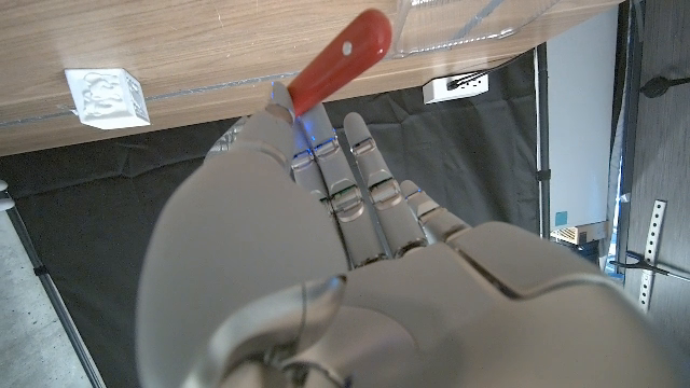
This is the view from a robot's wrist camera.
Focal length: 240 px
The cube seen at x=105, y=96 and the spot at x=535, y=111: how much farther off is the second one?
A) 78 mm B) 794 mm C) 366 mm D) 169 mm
C
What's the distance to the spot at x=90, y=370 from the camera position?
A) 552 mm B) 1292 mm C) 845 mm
C
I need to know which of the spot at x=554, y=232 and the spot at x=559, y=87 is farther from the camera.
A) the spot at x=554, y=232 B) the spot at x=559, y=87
A
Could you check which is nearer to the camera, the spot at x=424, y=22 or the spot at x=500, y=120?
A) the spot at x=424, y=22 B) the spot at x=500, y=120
A
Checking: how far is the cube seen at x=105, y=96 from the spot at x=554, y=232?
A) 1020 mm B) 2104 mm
B
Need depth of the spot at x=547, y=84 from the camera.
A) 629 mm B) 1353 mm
A
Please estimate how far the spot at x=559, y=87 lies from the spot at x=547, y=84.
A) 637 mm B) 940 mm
B
